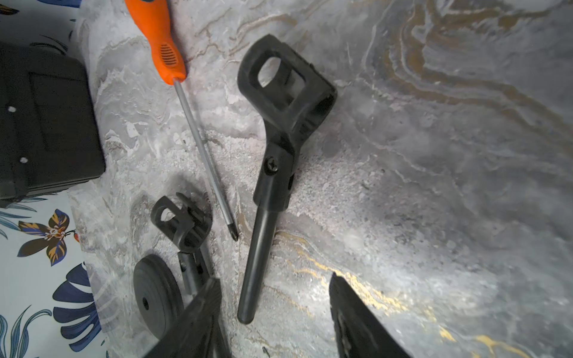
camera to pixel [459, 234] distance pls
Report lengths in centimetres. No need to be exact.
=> 10
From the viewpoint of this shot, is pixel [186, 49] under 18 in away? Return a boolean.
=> True
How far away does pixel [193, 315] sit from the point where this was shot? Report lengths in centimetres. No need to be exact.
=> 7
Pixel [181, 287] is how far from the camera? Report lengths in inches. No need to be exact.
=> 10
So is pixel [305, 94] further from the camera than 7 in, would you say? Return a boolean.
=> False
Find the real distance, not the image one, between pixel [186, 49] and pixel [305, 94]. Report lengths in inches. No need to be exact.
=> 6
